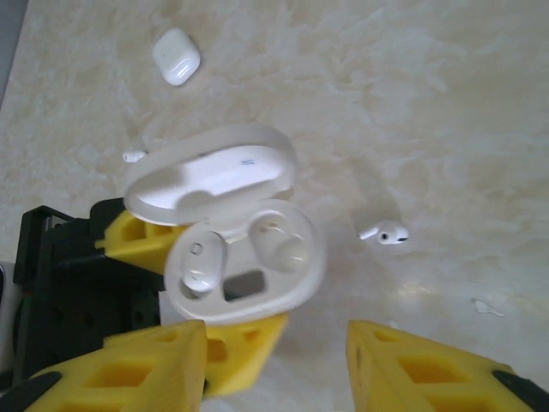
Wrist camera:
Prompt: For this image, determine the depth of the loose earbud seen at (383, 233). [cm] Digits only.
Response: 21.2

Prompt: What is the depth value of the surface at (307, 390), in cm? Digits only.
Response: 23.2

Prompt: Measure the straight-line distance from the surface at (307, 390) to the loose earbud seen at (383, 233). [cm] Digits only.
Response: 12.1

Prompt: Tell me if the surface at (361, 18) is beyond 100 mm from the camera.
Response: Yes

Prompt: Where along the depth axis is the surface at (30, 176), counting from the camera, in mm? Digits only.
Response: 454

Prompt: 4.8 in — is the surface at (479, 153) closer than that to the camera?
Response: No

